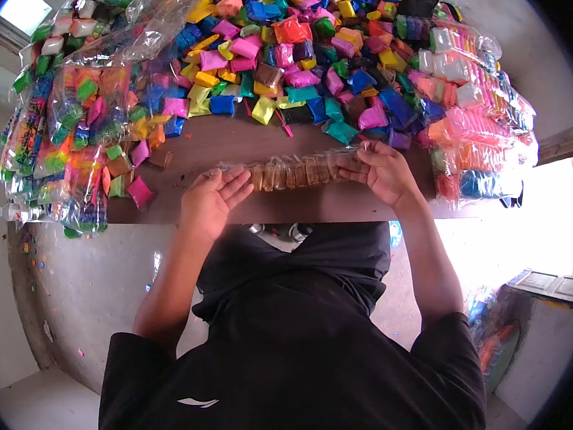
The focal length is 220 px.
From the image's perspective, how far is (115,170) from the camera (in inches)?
16.61

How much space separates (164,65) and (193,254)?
1.506 ft

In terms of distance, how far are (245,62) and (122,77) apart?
31.4 cm

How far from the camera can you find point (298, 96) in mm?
402

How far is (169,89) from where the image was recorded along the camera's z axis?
1.338 feet

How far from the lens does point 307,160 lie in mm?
394

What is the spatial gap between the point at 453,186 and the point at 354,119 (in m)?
0.26

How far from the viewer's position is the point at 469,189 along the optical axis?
1.055ft

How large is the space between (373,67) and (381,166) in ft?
0.88

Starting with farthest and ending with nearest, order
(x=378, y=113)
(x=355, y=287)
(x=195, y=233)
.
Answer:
1. (x=355, y=287)
2. (x=378, y=113)
3. (x=195, y=233)

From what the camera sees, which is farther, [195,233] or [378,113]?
[378,113]

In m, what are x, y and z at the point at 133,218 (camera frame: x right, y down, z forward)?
(-0.376, 0.010, 0.449)

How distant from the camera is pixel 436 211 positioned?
1.418 ft

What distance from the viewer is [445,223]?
1067 millimetres

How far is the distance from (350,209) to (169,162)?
0.41 m

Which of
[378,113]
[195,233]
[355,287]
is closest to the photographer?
[195,233]

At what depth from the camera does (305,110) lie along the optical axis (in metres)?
0.43

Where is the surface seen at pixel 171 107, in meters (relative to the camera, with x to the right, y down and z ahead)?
(-0.259, -0.249, 0.412)

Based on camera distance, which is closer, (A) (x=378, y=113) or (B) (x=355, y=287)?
(A) (x=378, y=113)

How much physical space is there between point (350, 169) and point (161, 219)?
418mm

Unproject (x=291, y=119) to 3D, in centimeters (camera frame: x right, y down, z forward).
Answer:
(1.2, -20.1, 43.4)

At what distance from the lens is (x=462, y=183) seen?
0.32 metres
